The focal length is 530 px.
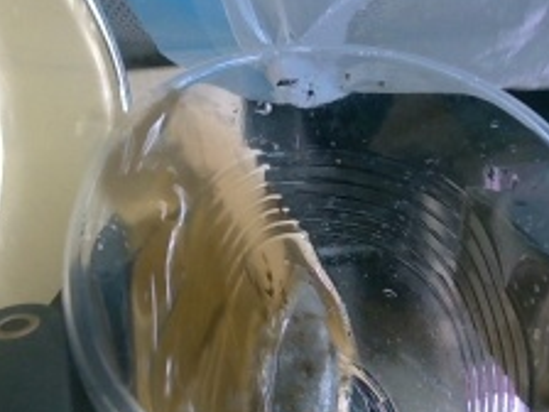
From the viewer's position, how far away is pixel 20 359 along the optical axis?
0.210 ft

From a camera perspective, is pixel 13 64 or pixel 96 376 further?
pixel 13 64

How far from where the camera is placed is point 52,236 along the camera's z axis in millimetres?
124

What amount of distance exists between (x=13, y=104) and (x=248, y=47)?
0.072 meters

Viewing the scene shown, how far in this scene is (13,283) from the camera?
122 mm

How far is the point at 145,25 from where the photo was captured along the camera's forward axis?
0.165 meters

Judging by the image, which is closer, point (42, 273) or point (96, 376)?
point (96, 376)

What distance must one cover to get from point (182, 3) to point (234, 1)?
0.051 ft

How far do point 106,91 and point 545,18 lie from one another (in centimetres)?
12.9

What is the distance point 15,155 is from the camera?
12.8 cm

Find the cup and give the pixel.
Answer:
(344, 273)

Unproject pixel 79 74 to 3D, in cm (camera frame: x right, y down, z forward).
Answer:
(-4.8, -3.2, 12.9)

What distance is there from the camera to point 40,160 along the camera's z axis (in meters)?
0.128

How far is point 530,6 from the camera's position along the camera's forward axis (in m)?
0.153

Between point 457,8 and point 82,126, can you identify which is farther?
point 457,8

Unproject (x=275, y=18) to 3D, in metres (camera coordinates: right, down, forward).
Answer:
(0.000, -0.056, 0.157)

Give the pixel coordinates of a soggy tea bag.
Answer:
(302, 383)

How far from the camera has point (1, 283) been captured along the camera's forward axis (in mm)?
121

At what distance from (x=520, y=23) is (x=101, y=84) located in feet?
0.413
